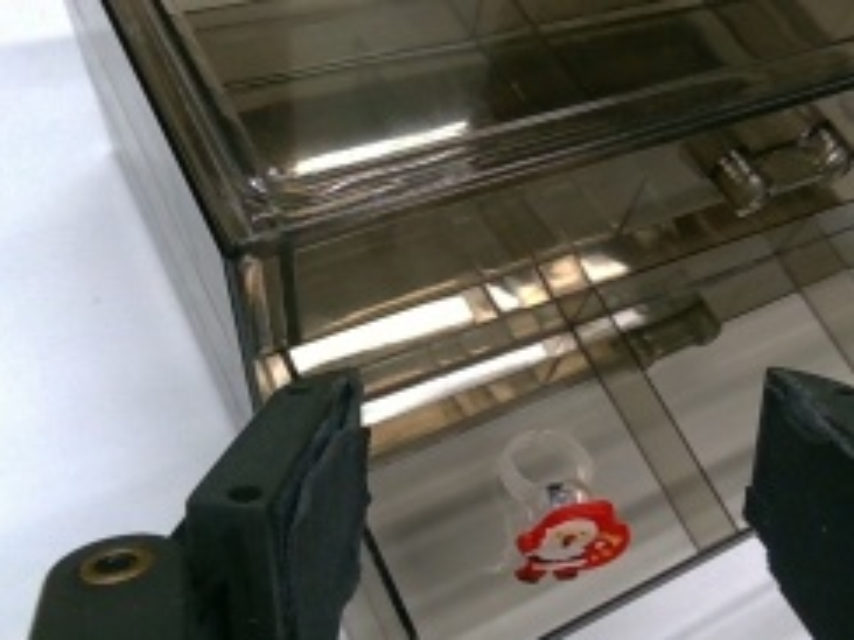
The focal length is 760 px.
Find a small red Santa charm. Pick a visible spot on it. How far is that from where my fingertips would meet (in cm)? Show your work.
Where the fingertips would meet: at (578, 433), depth ≈ 11.2 cm
Small red Santa charm: at (575, 540), depth ≈ 15.3 cm
Ahead = object depth − fingertip depth = 15.3 − 11.2 = 4.1 cm
Right of the fingertips ≈ 0.3 cm
Down from the fingertips ≈ 2.2 cm
Total distance = √(ahead² + right² + down²) = √(4.1² + 0.3² + 2.2²) = 4.7 cm
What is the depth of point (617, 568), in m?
0.203
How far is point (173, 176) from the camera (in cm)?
12.1
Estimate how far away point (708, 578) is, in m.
0.208
